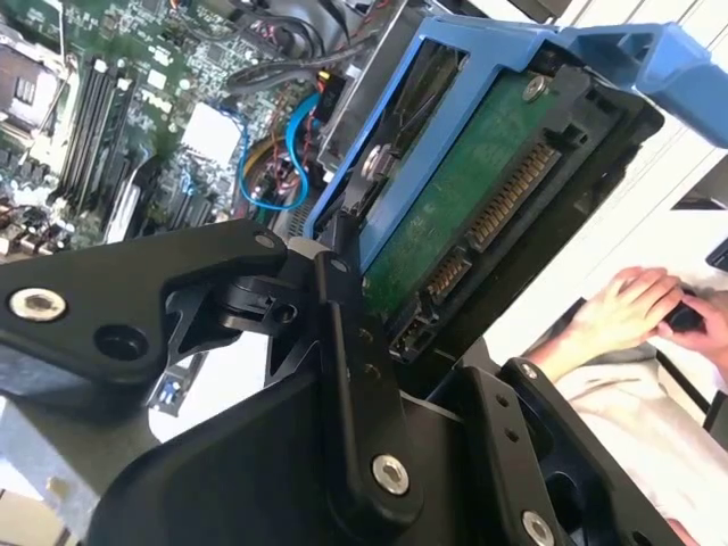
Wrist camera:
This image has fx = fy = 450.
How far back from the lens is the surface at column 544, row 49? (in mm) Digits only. 100
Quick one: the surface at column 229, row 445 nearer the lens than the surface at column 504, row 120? Yes.
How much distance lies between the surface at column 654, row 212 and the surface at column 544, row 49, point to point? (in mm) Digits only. 460
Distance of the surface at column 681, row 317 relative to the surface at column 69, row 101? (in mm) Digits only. 782
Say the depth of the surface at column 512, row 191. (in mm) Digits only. 96
